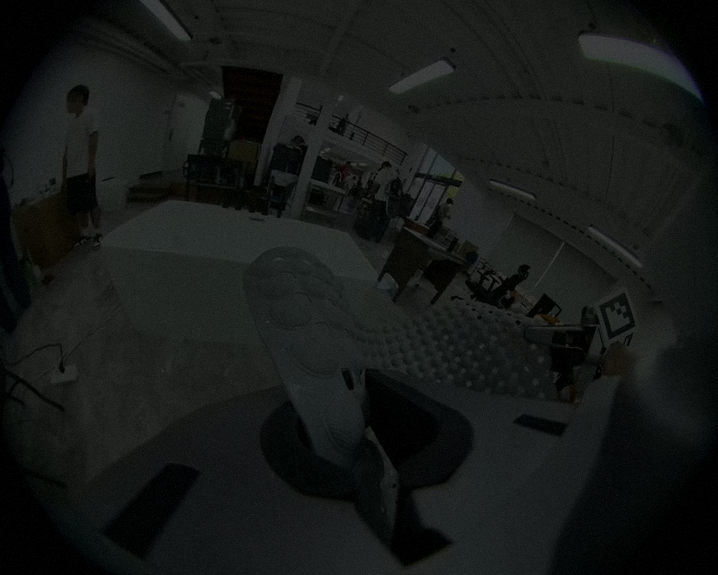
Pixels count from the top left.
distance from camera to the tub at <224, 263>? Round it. 0.6 meters.
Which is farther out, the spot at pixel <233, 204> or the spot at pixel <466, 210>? The spot at pixel <466, 210>.
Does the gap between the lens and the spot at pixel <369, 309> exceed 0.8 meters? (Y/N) Y.
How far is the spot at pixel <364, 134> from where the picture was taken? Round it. 4.7 meters.
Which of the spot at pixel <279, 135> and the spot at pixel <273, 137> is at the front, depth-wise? The spot at pixel <273, 137>.
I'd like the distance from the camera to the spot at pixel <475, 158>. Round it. 3.0 meters.
